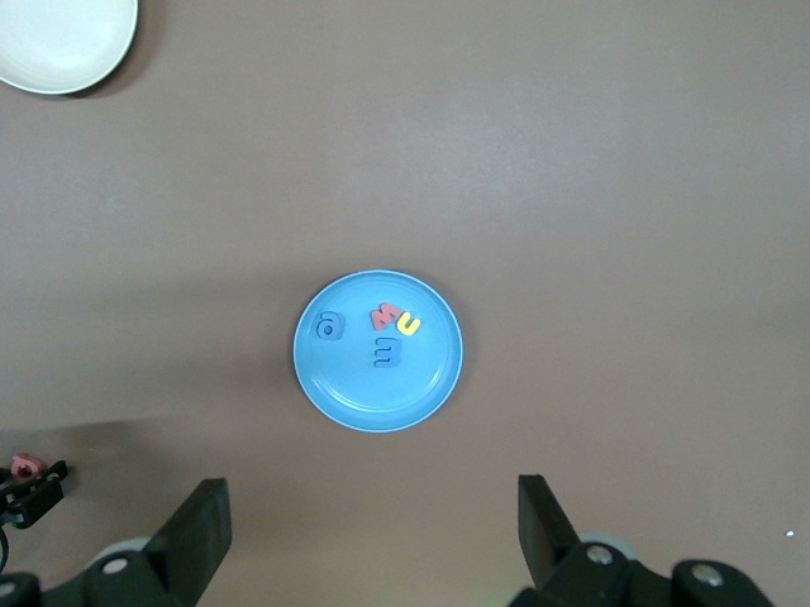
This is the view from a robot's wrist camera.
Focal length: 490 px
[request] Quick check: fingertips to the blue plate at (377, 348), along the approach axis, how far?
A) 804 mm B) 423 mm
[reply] B
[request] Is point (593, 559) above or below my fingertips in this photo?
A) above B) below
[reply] B
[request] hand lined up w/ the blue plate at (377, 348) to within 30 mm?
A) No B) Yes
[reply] A
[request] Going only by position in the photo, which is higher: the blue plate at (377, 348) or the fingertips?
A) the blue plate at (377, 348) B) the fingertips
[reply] A
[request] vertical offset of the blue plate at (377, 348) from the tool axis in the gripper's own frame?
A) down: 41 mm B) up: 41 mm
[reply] A
